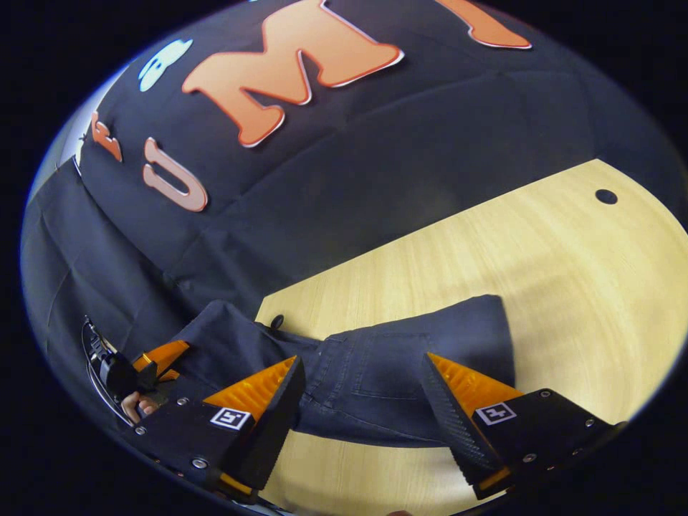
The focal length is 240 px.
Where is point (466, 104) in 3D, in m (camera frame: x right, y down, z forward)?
(0.219, -0.328, 0.286)

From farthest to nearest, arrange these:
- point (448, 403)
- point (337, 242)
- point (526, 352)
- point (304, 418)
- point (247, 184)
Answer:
point (337, 242) → point (247, 184) → point (304, 418) → point (526, 352) → point (448, 403)

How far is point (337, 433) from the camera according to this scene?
0.229m

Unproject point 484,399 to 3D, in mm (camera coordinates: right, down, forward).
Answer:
(64, 75, 72)

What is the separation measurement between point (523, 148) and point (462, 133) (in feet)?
0.491

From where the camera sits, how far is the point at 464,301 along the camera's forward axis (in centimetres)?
28.4

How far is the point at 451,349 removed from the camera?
232 millimetres

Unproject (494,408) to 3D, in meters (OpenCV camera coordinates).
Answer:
(0.060, 0.070, 0.058)

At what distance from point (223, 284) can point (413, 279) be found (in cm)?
71.4

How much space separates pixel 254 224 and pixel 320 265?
9.56 inches

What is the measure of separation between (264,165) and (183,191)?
0.284m

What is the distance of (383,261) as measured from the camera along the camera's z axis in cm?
50.4

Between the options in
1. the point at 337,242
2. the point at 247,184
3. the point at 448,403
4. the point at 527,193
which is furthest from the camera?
the point at 337,242

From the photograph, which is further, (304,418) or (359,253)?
(359,253)

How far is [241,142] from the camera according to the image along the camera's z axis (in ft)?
1.293

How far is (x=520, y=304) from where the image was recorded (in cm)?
24.7

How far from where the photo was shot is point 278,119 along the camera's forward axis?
35.3 centimetres

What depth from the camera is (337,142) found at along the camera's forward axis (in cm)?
39.3

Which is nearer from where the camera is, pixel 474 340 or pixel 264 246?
pixel 474 340

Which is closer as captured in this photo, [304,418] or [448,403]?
[448,403]

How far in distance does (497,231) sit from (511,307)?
0.610 feet

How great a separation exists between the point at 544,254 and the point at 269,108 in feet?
1.856

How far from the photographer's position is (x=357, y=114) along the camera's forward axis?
1.110 ft
